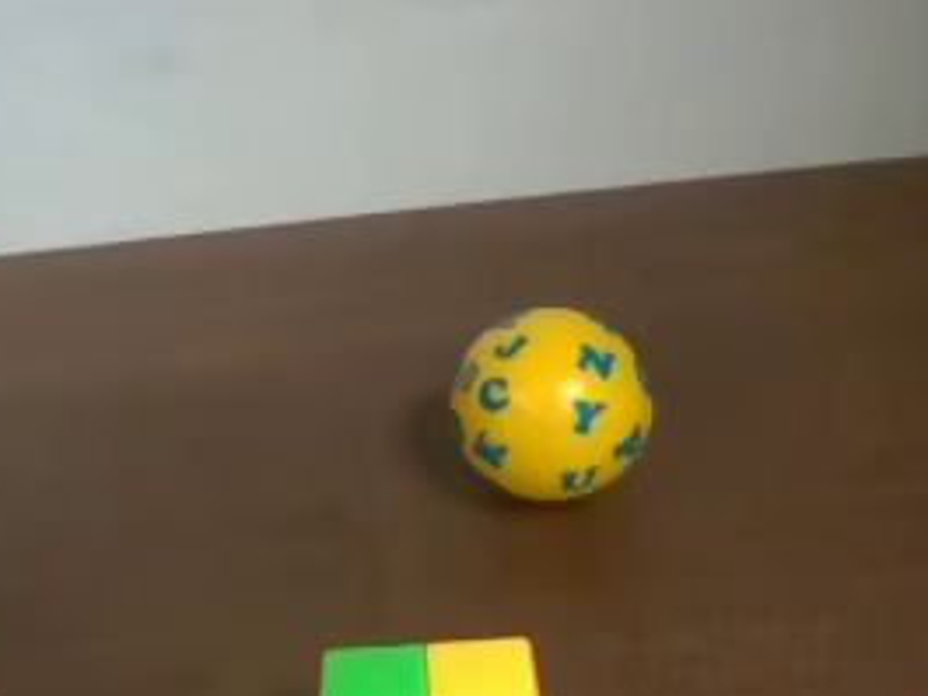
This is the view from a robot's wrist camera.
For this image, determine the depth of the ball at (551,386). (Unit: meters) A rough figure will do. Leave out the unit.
0.36
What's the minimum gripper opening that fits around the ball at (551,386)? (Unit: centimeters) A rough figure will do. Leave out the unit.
6
